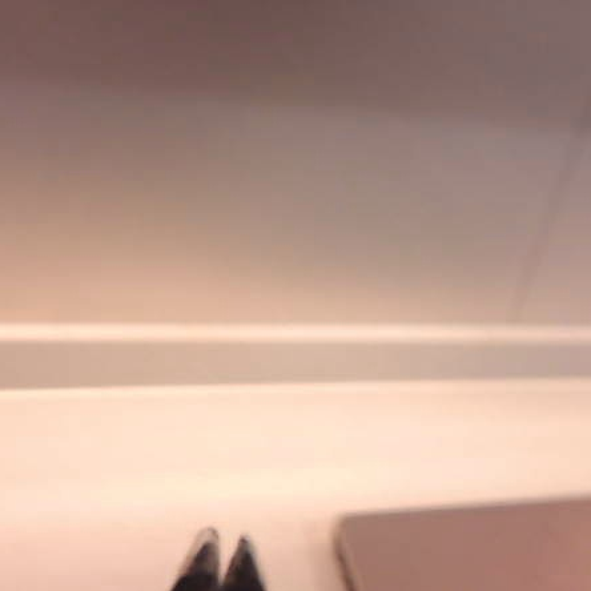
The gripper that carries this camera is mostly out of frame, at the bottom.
For the fingers to line up with the laptop at (581, 569), the hand should shift 18.5 cm right.
To line the gripper up with the laptop at (581, 569) in its own frame, it must move 22.5 cm down.
